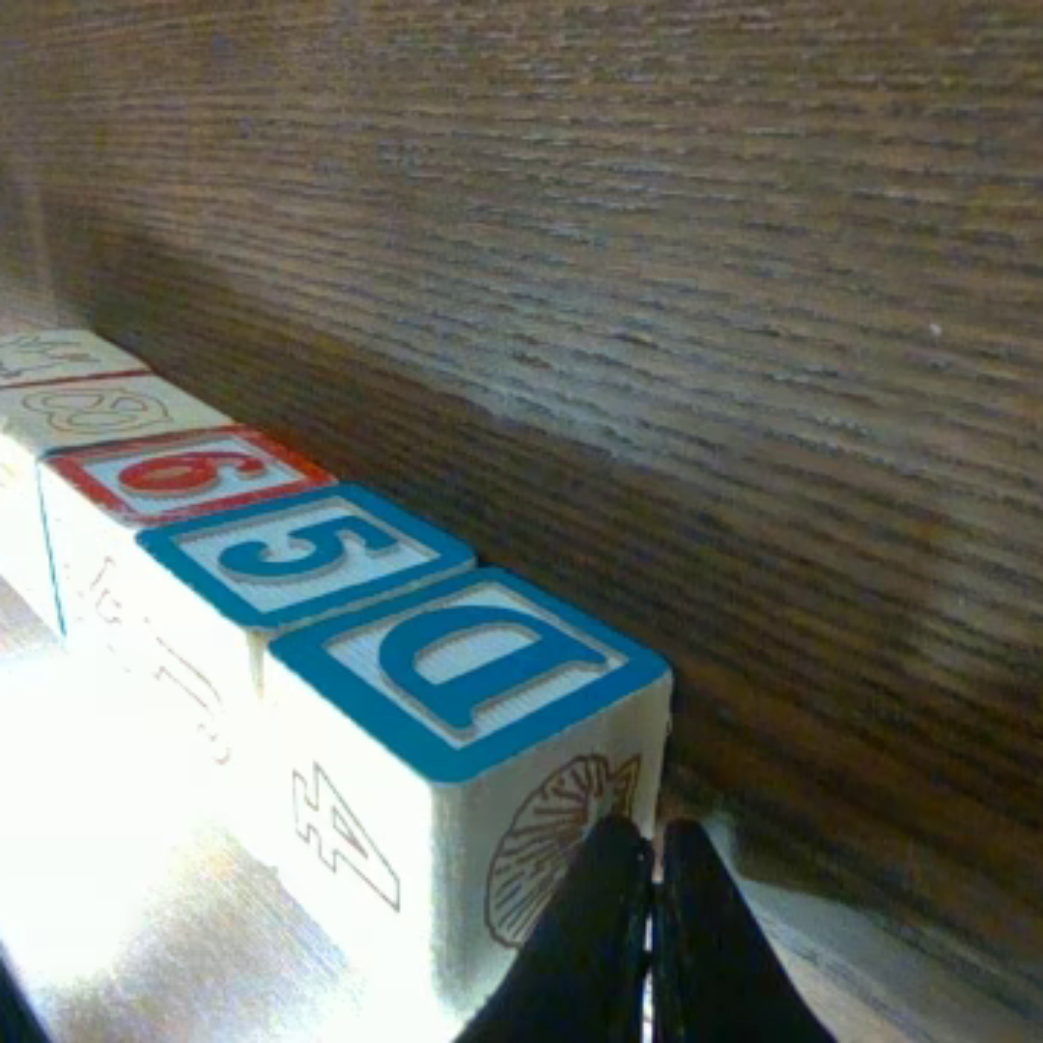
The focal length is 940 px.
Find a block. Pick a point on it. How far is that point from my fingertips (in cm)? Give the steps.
Where the fingertips would meet: pixel (641, 864), depth ≈ 9.5 cm
Block: pixel (467, 708), depth ≈ 8.5 cm
Forward = object depth - fingertip depth = 8.5 - 9.5 = -1.0 cm
Right of the fingertips ≈ -1.6 cm
Down from the fingertips ≈ -1.8 cm
Distance = sqrt(forward^2 + right^2 + down^2) = sqrt((-1.0)^2 + (-1.6)^2 + (-1.8)^2) = 2.6 cm
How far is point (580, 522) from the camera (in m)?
0.101
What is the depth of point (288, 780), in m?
0.094
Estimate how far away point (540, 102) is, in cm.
9.1
